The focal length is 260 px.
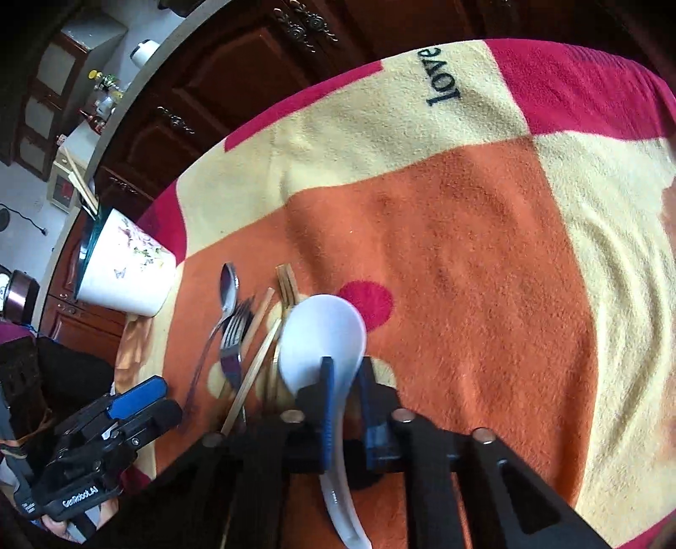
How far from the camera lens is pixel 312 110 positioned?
0.17 m

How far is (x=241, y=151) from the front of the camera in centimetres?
20.2

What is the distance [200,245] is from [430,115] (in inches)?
9.91

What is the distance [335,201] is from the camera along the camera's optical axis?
168mm

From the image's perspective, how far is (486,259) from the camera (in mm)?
115

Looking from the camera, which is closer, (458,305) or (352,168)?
(458,305)

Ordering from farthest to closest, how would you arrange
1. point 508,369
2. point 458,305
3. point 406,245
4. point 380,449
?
point 406,245
point 458,305
point 508,369
point 380,449

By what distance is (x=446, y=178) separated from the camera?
0.14 m

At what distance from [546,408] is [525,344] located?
3.2 cm

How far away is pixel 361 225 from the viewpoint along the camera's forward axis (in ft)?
0.51

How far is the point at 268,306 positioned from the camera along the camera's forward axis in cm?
17.2

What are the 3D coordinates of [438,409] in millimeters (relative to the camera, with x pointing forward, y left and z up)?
(104, -44, -49)

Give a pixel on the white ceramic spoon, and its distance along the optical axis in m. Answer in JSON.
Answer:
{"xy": [323, 333], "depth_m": 0.139}

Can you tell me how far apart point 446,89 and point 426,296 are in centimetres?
14.5

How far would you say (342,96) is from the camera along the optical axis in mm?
154

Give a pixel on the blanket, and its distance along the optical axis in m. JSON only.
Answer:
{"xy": [444, 236], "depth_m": 0.129}

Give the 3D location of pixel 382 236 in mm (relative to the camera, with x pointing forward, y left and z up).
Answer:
(147, -24, 37)

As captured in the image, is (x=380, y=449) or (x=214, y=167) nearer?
(x=380, y=449)

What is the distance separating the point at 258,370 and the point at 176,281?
19.2 centimetres
